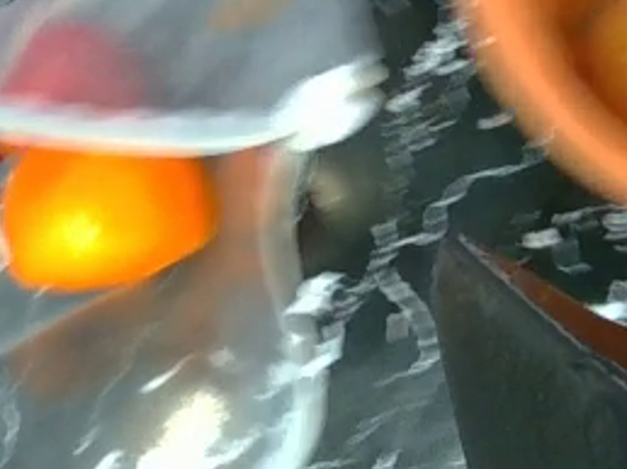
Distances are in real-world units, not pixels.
Measured point to point, the spot at column 540, row 256 and the spot at column 27, row 363 are 24 cm apart.
The spot at column 458, row 91 appears at a camera distance of 39 cm.
The depth of the spot at column 249, row 431 is 41 cm.
In this image, the depth of the spot at column 540, row 256 is roughly 38 cm.
From the spot at column 249, row 431 to the spot at column 59, row 358 it is 10 cm.
